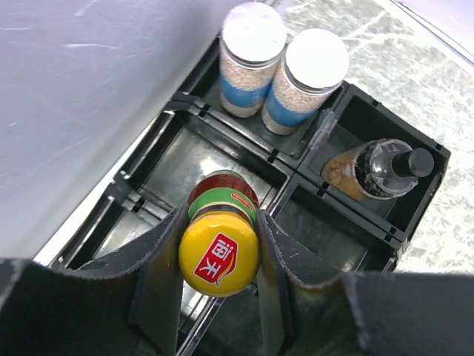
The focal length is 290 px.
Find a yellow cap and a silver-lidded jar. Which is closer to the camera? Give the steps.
Yellow cap: pixel (219, 252), depth: about 11.2 cm
Silver-lidded jar: pixel (254, 29), depth: about 24.9 cm
Depths: 11.2 < 24.9
Answer: yellow cap
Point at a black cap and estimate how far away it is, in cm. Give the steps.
Location: (417, 162)
Endpoints: (412, 150), (412, 176)
Size in the image = 176 - 150 = 26 px
True size: about 2.2 cm
Depth = focal length * true size / size in the image = 290 * 2.2 / 26 = 24.5 cm
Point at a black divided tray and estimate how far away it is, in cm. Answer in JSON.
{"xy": [364, 120], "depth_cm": 35.2}
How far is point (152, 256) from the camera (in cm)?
8.4
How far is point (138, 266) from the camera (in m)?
0.074
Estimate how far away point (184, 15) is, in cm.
30.8
